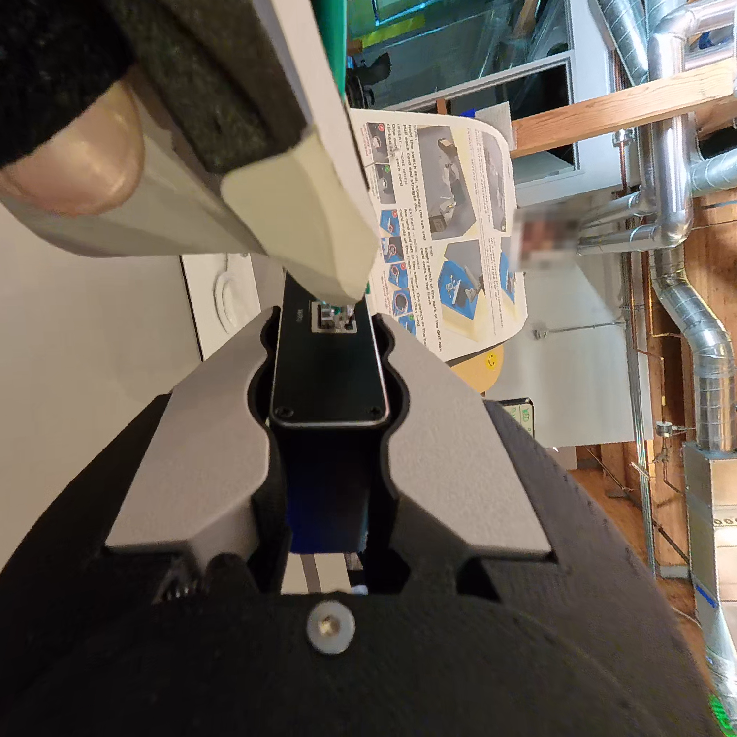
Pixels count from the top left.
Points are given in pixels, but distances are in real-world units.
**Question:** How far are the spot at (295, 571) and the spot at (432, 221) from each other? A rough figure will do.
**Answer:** 50 centimeters

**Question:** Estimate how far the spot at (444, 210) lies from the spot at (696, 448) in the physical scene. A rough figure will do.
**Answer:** 364 centimeters

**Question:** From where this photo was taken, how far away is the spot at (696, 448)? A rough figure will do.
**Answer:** 320 centimeters

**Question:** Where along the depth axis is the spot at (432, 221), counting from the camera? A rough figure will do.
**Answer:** 46 centimeters

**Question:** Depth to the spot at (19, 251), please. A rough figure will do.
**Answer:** 22 centimeters

